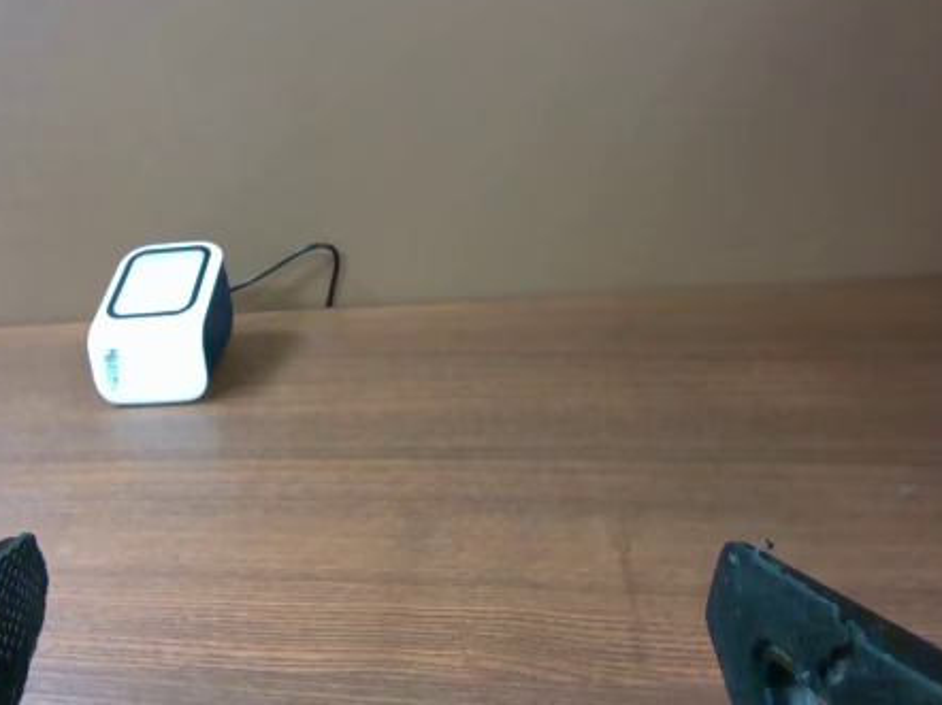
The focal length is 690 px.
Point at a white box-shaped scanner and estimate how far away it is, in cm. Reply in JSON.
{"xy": [163, 318], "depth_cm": 50.4}
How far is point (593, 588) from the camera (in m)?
0.318
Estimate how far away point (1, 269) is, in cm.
67.6
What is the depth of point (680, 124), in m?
0.540
